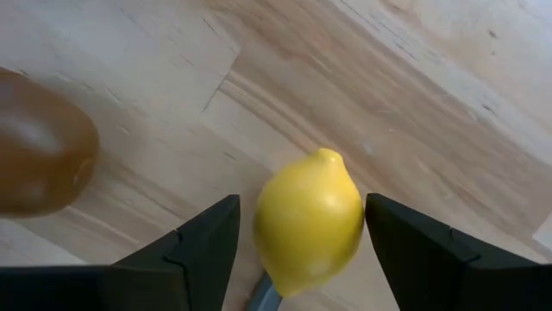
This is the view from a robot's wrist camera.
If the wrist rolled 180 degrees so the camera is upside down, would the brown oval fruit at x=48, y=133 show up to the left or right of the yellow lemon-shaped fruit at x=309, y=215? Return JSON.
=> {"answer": "right"}
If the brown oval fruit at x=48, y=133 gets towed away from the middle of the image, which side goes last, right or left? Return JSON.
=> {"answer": "right"}
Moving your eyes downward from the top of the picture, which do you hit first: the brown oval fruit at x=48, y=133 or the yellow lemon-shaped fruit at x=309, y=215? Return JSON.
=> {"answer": "the brown oval fruit"}
